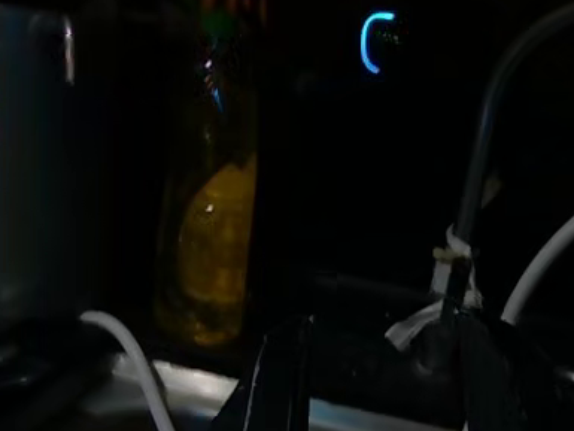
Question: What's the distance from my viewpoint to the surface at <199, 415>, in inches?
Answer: 18.2 in

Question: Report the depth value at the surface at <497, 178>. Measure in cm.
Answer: 46.5 cm

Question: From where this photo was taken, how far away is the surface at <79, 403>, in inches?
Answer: 17.9 in

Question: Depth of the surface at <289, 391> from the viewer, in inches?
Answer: 3.3 in

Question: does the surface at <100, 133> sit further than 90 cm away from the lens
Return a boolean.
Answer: false

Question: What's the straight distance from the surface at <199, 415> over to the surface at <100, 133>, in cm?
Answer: 23.5 cm

